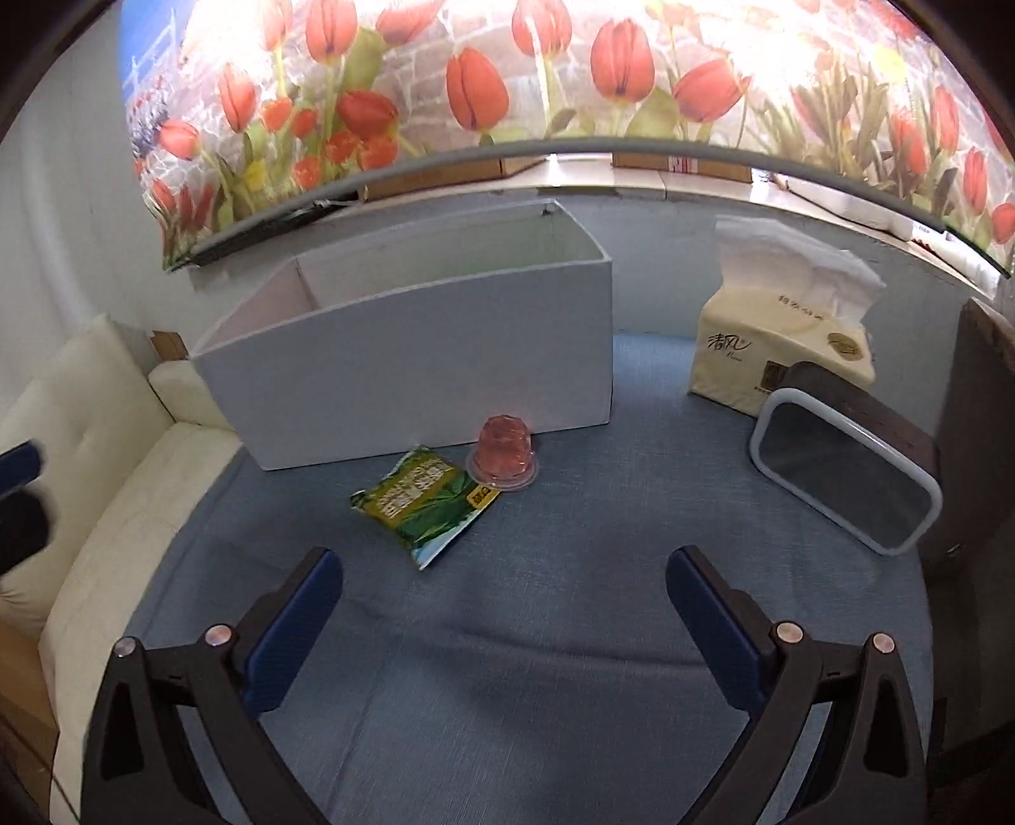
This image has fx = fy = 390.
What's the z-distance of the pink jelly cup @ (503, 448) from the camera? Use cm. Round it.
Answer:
approximately 24 cm
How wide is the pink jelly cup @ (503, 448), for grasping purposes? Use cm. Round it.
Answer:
approximately 4 cm
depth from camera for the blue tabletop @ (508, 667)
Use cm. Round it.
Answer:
approximately 17 cm
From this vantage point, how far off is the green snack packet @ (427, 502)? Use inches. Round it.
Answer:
approximately 9 in
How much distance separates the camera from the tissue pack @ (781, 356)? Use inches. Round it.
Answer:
approximately 8 in
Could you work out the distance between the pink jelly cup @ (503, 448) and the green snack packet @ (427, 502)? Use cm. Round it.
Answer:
approximately 6 cm
